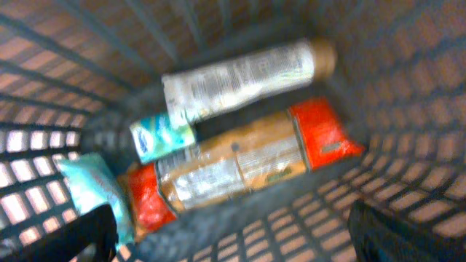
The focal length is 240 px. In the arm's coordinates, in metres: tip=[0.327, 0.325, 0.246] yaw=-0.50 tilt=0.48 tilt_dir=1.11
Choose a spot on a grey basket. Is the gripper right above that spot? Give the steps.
Grey basket: pixel (89, 50)
Spot straight below the gripper: (236, 162)
Error right in the picture ≈ -0.129 m
Error up in the picture ≈ 0.107 m
Picture right, in the arm's axes = (cos(yaw), sin(yaw)) = (cos(-0.50), sin(-0.50)) = (0.878, -0.479)
Picture up, in the arm's axes = (-sin(yaw), cos(yaw)) = (0.479, 0.878)
Move = error right × picture right + error up × picture up = -0.129 × (0.878, -0.479) + 0.107 × (0.479, 0.878) = (-0.062, 0.156) m
Target = tip + move = (0.327, 0.325) + (-0.062, 0.156) = (0.265, 0.481) m
Distance to move = √((-0.062)² + 0.156²) = 0.168 m
Lined up (within 0.02 m)? 0.168 ≥ 0.02, so no
